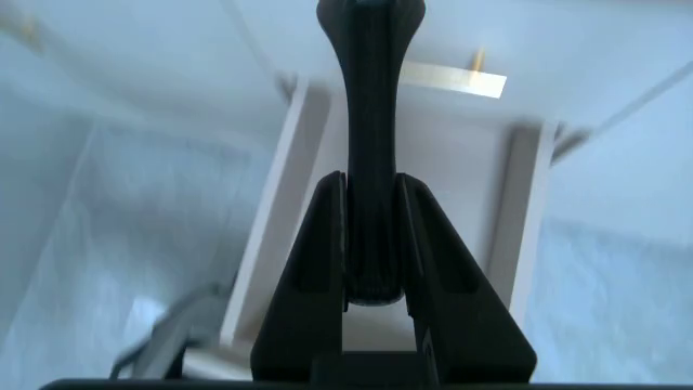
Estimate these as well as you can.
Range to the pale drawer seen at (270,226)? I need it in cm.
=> The camera is 49.0 centimetres from the pale drawer seen at (270,226).
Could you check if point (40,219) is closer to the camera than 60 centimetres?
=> no
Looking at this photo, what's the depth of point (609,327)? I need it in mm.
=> Estimated at 819 millimetres.
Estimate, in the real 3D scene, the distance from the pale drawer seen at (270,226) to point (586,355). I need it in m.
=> ~0.813 metres
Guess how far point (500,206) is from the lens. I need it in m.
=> 0.567 metres.
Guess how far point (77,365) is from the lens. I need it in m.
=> The depth is 1.038 metres.
